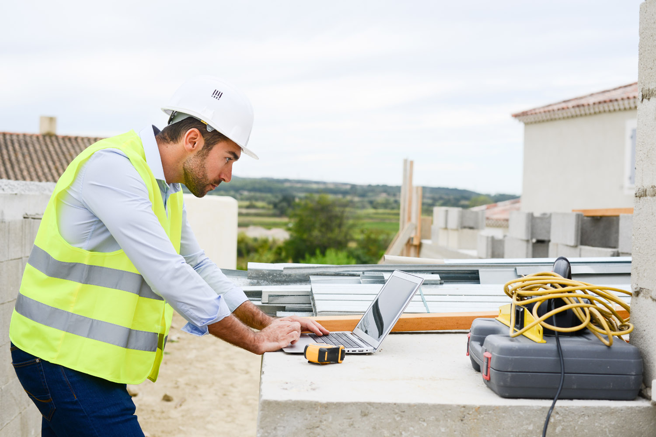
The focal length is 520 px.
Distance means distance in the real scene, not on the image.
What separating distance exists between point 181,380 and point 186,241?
6.13m

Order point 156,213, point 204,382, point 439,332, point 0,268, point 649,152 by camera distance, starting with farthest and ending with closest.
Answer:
1. point 204,382
2. point 0,268
3. point 439,332
4. point 156,213
5. point 649,152

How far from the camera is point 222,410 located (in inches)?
274

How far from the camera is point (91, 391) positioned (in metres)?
2.00

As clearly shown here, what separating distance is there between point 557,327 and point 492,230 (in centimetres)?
2215

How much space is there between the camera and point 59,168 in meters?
25.4

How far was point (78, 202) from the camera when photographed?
204 cm

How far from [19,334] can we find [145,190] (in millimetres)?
784

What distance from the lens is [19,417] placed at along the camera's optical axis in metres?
3.82

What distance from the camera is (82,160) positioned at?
6.56ft

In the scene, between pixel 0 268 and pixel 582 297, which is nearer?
pixel 582 297

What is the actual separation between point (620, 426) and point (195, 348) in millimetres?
9326

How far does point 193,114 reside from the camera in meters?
2.30

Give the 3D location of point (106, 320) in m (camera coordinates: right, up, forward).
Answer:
(-0.86, -0.40, 2.01)

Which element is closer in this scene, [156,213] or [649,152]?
[649,152]

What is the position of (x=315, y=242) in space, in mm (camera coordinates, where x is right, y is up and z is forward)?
(-1237, -2285, 49656)

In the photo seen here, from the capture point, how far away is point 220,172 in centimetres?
238

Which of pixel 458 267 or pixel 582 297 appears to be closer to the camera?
pixel 582 297

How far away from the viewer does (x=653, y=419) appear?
177 centimetres

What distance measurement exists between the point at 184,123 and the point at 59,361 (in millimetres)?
1107

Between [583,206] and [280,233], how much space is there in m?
35.5

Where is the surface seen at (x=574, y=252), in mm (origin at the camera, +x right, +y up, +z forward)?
(3598, -495, 7562)

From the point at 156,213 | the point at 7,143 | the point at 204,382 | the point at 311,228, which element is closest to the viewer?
the point at 156,213
